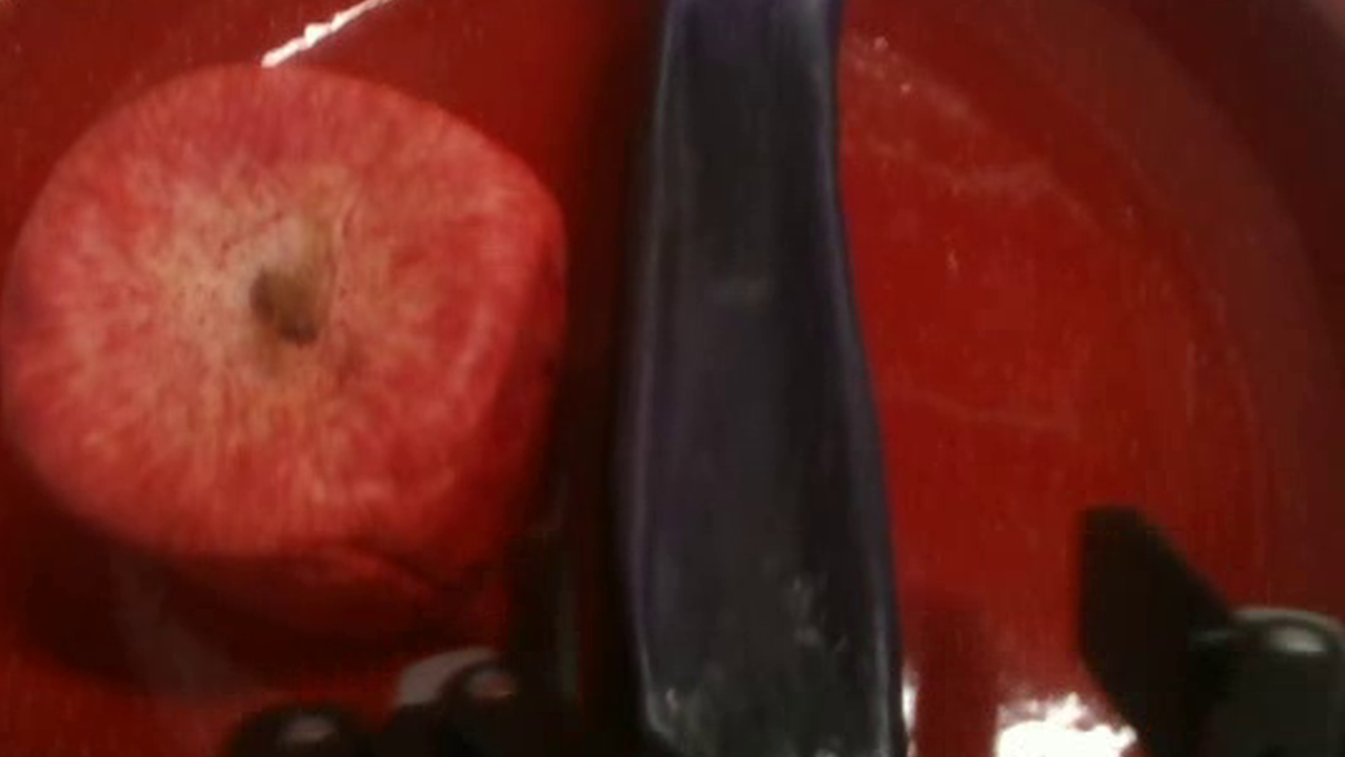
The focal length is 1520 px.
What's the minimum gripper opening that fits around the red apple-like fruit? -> 71 millimeters
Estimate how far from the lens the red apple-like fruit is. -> 180 millimeters
